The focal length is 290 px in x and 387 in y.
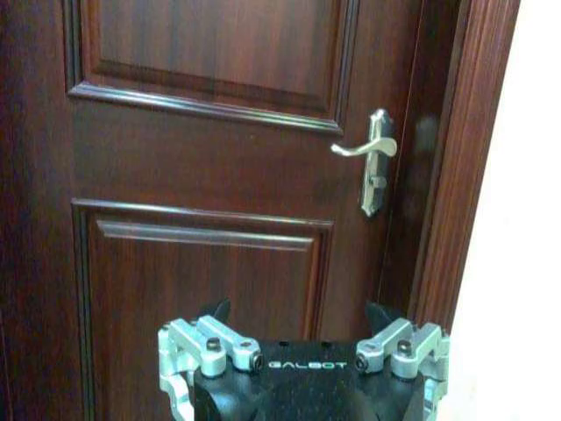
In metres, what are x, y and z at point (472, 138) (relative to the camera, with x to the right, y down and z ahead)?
(0.280, -0.086, 0.422)

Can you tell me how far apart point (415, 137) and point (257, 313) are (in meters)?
0.375

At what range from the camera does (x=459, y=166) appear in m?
0.429

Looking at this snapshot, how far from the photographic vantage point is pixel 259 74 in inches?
18.54

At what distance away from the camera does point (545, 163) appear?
47.5cm

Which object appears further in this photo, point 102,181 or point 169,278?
point 169,278

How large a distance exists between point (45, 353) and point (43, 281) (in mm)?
105

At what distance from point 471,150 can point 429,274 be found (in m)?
0.156

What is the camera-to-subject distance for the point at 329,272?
1.828 ft

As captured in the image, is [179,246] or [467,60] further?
[179,246]

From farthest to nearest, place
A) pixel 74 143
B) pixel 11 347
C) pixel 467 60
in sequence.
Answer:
pixel 11 347, pixel 74 143, pixel 467 60

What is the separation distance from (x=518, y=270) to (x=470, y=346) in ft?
0.434

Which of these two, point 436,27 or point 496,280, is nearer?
point 436,27

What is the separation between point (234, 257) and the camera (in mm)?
523

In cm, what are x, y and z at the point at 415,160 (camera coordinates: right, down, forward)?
(22.4, -6.9, 48.5)

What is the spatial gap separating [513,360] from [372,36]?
528mm

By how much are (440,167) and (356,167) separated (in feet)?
0.455

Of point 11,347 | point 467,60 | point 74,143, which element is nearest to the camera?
point 467,60

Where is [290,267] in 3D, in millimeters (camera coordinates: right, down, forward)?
(11, 76, 543)

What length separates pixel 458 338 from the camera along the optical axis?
51.4cm

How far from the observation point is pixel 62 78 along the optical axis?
1.401ft

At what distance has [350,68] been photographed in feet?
1.610

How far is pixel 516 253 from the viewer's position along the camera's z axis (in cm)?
49.9
